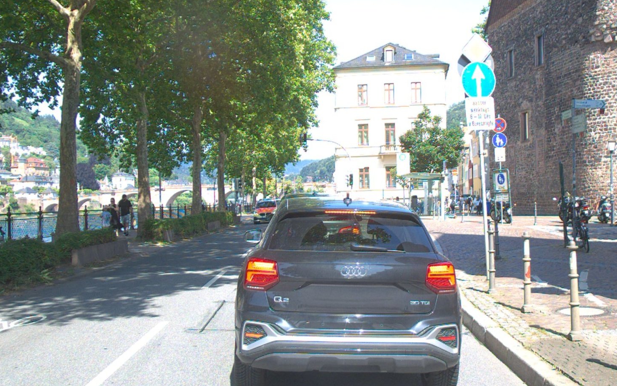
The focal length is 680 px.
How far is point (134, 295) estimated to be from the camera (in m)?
11.3

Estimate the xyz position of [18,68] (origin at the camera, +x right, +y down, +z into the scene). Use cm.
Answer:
(-1015, -415, 2435)

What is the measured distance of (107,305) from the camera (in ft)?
34.2

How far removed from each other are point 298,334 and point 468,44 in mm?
7484

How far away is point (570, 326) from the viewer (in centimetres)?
692

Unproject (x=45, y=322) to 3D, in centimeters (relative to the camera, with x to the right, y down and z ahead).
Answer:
(-352, 165, 925)

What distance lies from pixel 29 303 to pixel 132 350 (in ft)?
16.4

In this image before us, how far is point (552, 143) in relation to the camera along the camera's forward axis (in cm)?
4421

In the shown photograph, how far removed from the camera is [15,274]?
42.9ft

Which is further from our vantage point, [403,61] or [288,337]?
[403,61]

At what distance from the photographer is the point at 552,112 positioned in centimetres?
4417

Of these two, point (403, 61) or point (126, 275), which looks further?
point (403, 61)

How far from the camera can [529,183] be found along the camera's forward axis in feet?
157

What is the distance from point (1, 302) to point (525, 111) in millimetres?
42664

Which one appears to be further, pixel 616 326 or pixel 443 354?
pixel 616 326

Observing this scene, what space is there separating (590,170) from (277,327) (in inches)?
1529

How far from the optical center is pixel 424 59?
68837mm

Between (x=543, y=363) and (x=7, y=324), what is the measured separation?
6.96m

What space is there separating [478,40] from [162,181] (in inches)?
1328

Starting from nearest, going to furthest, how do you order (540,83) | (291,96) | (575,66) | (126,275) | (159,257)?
(126,275) → (159,257) → (291,96) → (575,66) → (540,83)

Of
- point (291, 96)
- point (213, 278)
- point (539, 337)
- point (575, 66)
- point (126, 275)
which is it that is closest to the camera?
point (539, 337)

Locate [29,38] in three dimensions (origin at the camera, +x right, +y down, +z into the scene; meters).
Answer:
(-9.00, -4.73, 22.42)

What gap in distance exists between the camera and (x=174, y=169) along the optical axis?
172 ft
